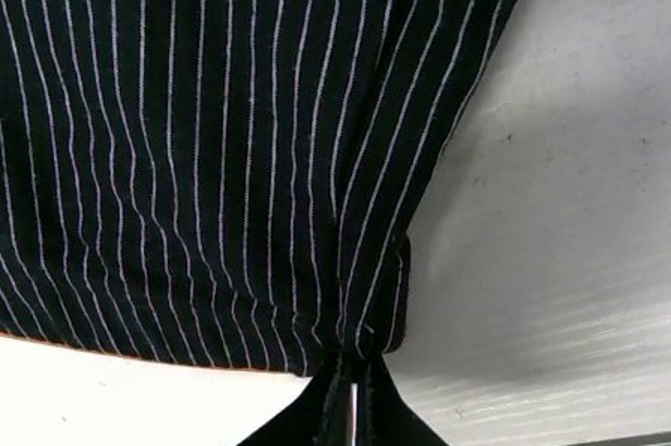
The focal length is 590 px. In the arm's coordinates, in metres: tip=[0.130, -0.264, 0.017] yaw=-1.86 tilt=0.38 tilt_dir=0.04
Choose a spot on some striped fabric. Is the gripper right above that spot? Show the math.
Striped fabric: at (178, 130)
Spot straight below the gripper: (361, 357)
Offset right in the picture ~ -0.037 m
Offset up in the picture ~ 0.058 m
Picture right, in the arm's axes = (cos(yaw), sin(yaw)) = (cos(-1.86), sin(-1.86)) = (-0.285, -0.958)
Picture up, in the arm's axes = (-sin(yaw), cos(yaw)) = (0.958, -0.285)
Move = offset right * picture right + offset up * picture up = -0.037 * (-0.285, -0.958) + 0.058 * (0.958, -0.285) = (0.066, 0.019) m
New position = tip + move = (0.130, -0.264) + (0.066, 0.019) = (0.196, -0.245) m
Length of the move = sqrt(0.066**2 + 0.019**2) = 0.069 m
Lined up (within 0.02 m)? 0.069 >= 0.02, so no
